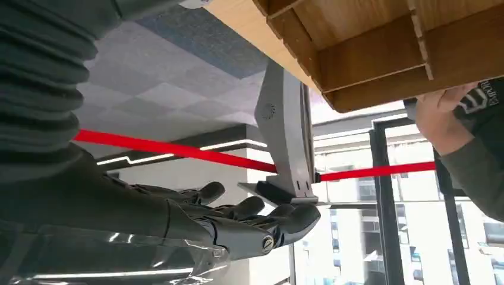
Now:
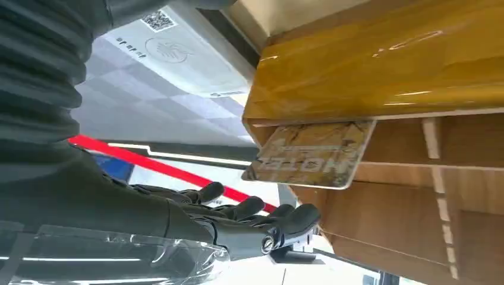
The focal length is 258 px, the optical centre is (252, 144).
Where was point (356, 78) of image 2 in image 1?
out of view
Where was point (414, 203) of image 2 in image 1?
[389, 37]
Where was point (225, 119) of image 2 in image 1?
[198, 104]
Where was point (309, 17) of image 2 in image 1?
out of view
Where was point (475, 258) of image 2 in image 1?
[441, 60]
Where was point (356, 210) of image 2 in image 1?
[345, 64]
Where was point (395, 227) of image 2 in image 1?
[379, 60]
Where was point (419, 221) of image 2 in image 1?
[396, 46]
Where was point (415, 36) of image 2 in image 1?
out of view
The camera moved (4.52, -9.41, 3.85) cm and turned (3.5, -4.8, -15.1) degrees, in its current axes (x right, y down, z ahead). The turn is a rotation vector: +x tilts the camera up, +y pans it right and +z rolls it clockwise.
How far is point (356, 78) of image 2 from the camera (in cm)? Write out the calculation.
Match in image 1: out of view, so can't triangulate
Estimated depth: about 12.2 cm
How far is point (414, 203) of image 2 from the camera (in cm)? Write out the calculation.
Match in image 1: (389, 37)
Lens distortion: small
Without the rotation = (389, 37) rotated by (-3.5, 4.8, 15.1) degrees = (437, 93)
Parallax in y = 93 - 203 = -110 px
Pixels from centre = 93 - 144 = -51 px
Depth = (focal length * move down - pixels from centre * move ahead) / parallax = (258 * (-9.41) - (-51) * 3.85) / (-110) = (-2427.78 - (-196.35)) / (-110) = -2231.43 / (-110) = 20.3 cm
